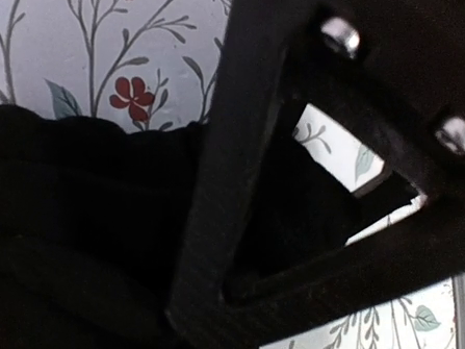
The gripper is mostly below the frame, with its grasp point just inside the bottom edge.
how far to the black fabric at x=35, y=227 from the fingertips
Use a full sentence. The distance from the fingertips to the black fabric at x=35, y=227 is 60 mm.
